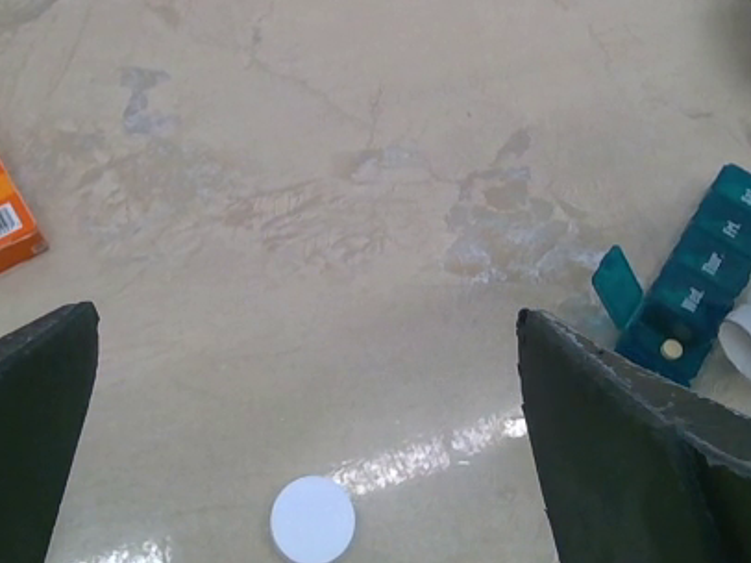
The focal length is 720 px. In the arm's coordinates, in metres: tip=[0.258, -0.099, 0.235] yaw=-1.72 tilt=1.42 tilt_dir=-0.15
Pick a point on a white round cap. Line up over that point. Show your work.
White round cap: pixel (315, 519)
Spot straight below the gripper: (308, 515)
Error right in the image ~ 0.003 m
Error up in the image ~ -0.002 m
Image right, in the arm's axes = (cos(yaw), sin(yaw)) = (cos(-1.72), sin(-1.72)) = (-0.149, -0.989)
Image up, in the arm's axes = (-sin(yaw), cos(yaw)) = (0.989, -0.149)
Move = error right * image right + error up * image up = 0.003 * (-0.149, -0.989) + (-0.002) * (0.989, -0.149) = (-0.002, -0.003) m
Target = tip + move = (0.258, -0.099) + (-0.002, -0.003) = (0.256, -0.102) m
Length of the move = sqrt((-0.002)**2 + (-0.003)**2) = 0.004 m
Lined up before the move (within 0.02 m)? 0.004 < 0.02, so yes
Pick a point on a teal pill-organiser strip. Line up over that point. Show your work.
Teal pill-organiser strip: pixel (705, 275)
Spot straight below the gripper: (308, 515)
Error right in the image ~ 0.213 m
Error up in the image ~ 0.120 m
Image right, in the arm's axes = (cos(yaw), sin(yaw)) = (cos(-1.72), sin(-1.72)) = (-0.149, -0.989)
Image up, in the arm's axes = (-sin(yaw), cos(yaw)) = (0.989, -0.149)
Move = error right * image right + error up * image up = 0.213 * (-0.149, -0.989) + 0.120 * (0.989, -0.149) = (0.087, -0.229) m
Target = tip + move = (0.258, -0.099) + (0.087, -0.229) = (0.345, -0.328) m
Length of the move = sqrt(0.087**2 + (-0.229)**2) = 0.245 m
Lined up before the move (within 0.02 m)? 0.245 >= 0.02, so no
